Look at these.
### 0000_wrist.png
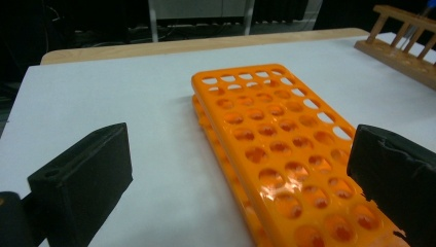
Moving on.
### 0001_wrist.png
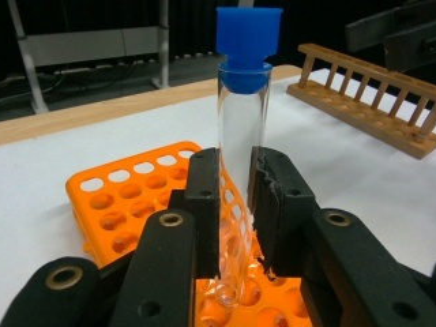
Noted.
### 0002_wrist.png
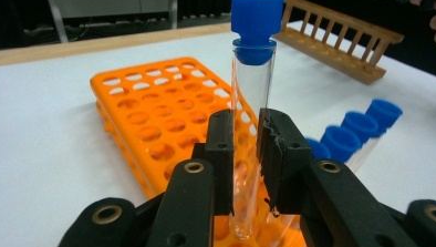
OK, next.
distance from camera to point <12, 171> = 8.2 in
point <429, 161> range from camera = 11.1 in
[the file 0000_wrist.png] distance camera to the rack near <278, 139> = 7.4 in
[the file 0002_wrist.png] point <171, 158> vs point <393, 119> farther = point <171, 158>
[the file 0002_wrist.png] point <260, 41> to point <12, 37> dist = 70.3 in
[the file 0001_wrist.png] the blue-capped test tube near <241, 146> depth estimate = 3.1 in
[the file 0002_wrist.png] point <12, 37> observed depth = 53.4 in
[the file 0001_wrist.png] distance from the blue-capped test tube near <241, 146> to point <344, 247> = 1.3 in
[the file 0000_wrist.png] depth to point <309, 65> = 16.1 in
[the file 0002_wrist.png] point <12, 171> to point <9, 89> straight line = 5.4 in
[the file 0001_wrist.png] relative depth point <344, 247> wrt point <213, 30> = -96.5 in
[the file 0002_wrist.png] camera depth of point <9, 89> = 11.4 in
